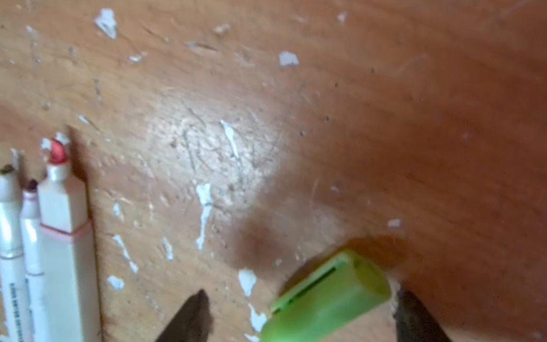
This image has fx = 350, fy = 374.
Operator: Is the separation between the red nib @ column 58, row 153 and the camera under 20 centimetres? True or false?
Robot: True.
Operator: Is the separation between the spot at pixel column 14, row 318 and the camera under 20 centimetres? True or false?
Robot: True.
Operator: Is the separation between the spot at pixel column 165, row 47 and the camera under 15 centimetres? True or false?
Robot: True.
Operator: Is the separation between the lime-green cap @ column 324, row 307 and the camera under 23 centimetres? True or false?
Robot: True.
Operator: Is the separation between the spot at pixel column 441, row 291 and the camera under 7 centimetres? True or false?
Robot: False.
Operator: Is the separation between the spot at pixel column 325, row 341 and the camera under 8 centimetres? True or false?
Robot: False.
